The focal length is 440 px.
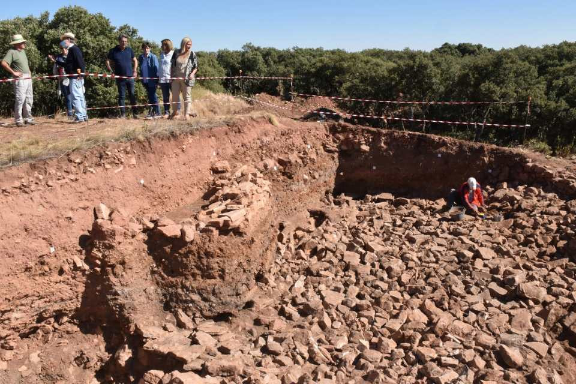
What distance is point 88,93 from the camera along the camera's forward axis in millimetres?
10859

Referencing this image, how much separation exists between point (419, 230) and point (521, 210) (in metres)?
2.24

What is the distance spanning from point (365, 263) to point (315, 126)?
14.1ft

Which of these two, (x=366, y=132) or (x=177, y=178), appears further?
(x=366, y=132)

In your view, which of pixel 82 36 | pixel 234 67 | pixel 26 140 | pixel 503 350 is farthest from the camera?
pixel 234 67

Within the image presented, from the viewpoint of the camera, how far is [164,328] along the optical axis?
6.38 metres

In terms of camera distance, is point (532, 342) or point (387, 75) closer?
point (532, 342)

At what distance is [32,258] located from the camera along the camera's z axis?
18.8ft

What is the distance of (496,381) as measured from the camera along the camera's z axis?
533cm

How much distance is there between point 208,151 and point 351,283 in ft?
12.1

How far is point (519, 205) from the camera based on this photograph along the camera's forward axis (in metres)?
9.54

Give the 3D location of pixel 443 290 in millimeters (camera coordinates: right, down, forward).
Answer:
(2534, 1596, 7152)

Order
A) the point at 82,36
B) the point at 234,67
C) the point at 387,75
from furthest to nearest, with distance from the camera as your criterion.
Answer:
the point at 234,67
the point at 387,75
the point at 82,36

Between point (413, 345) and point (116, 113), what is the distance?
866 cm

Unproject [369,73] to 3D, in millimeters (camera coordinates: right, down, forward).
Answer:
(2475, -3581, 13281)

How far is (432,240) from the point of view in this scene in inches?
349

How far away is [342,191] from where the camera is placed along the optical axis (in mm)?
11555

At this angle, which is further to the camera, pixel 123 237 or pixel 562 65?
pixel 562 65

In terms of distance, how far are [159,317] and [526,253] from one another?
21.6 ft

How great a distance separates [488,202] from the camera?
10.1 m

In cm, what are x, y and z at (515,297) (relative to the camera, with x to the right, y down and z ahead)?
(363, 168, 701)

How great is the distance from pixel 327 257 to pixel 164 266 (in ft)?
10.4

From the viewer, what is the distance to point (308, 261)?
27.2 feet
